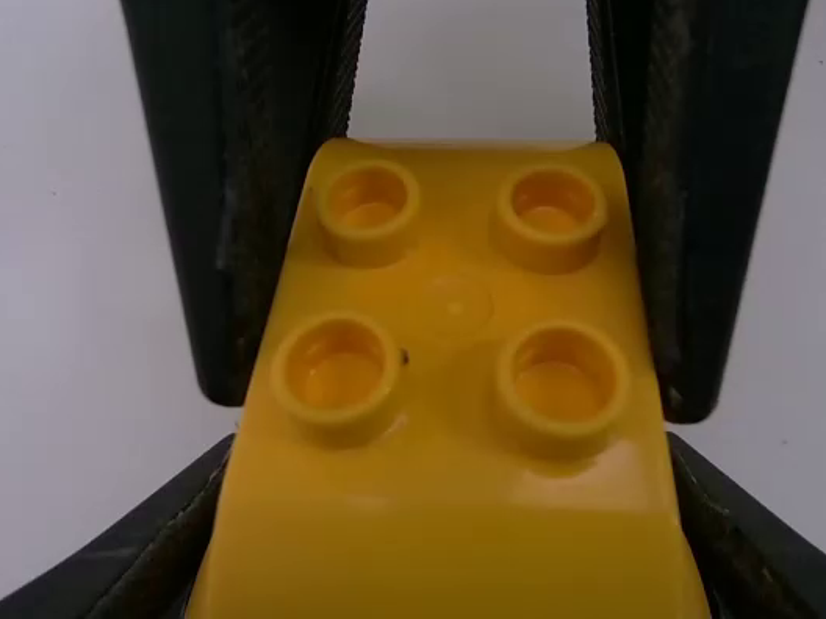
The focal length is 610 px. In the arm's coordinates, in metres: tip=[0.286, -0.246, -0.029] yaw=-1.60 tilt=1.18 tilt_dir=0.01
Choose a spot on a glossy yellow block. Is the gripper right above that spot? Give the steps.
Glossy yellow block: pixel (446, 469)
Going straight down, the gripper lands at: (438, 471)
Offset right in the picture: about 0.004 m
Offset up in the picture: about -0.016 m
Picture right, in the arm's axes = (cos(yaw), sin(yaw)) = (cos(-1.60), sin(-1.60)) = (-0.029, -1.000)
Picture up, in the arm's axes = (-sin(yaw), cos(yaw)) = (1.000, -0.029)
Move = offset right * picture right + offset up * picture up = 0.004 * (-0.029, -1.000) + (-0.016) * (1.000, -0.029) = (-0.016, -0.004) m
Target = tip + move = (0.286, -0.246) + (-0.016, -0.004) = (0.270, -0.250) m
Length of the move = sqrt((-0.016)^2 + (-0.004)^2) = 0.016 m
Lined up (within 0.02 m)? 0.016 < 0.02, so yes
